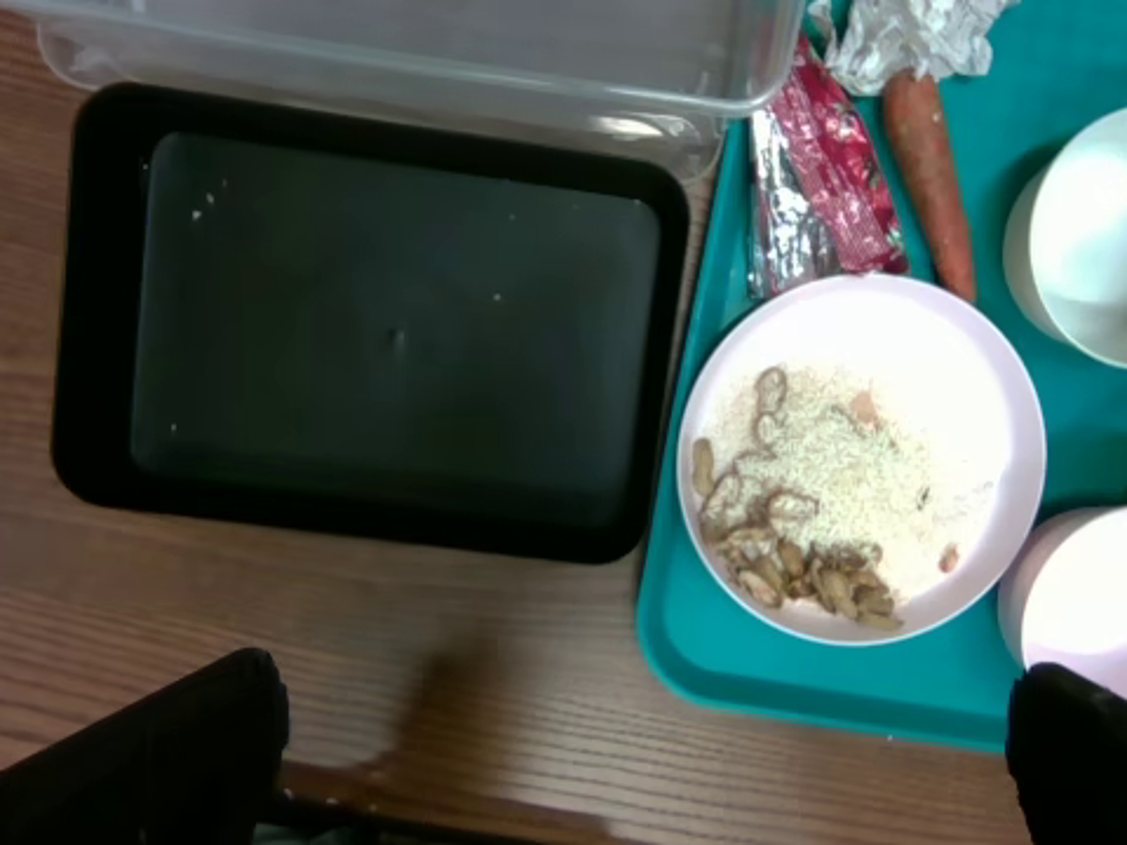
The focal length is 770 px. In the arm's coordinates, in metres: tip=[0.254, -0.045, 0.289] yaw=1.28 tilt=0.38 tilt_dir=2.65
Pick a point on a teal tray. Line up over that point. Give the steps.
Teal tray: pixel (1099, 57)
Where the gripper would land: (600, 443)
Offset right in the image ≈ 0.254 m
Offset up in the image ≈ 0.199 m
Image right, in the arm's axes = (cos(yaw), sin(yaw)) = (cos(1.28), sin(1.28)) = (0.287, 0.958)
Image up, in the arm's axes = (-sin(yaw), cos(yaw)) = (-0.958, 0.287)
Move = offset right × image right + offset up × image up = 0.254 × (0.287, 0.958) + 0.199 × (-0.958, 0.287) = (-0.118, 0.300) m
Goal = tip + move = (0.254, -0.045) + (-0.118, 0.300) = (0.136, 0.255) m
Distance to move = √((-0.118)² + 0.300²) = 0.322 m
Already lined up (within 0.02 m)? 0.322 ≥ 0.02, so no
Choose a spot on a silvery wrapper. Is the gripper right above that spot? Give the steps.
Silvery wrapper: pixel (921, 36)
Where the gripper would land: (600, 443)
Offset right in the image ≈ 0.146 m
Offset up in the image ≈ 0.193 m
Image right, in the arm's axes = (cos(yaw), sin(yaw)) = (cos(1.28), sin(1.28)) = (0.287, 0.958)
Image up, in the arm's axes = (-sin(yaw), cos(yaw)) = (-0.958, 0.287)
Move = offset right × image right + offset up × image up = 0.146 × (0.287, 0.958) + 0.193 × (-0.958, 0.287) = (-0.143, 0.195) m
Goal = tip + move = (0.254, -0.045) + (-0.143, 0.195) = (0.111, 0.150) m
Distance to move = √((-0.143)² + 0.195²) = 0.242 m
Lined up (within 0.02 m)? 0.242 ≥ 0.02, so no
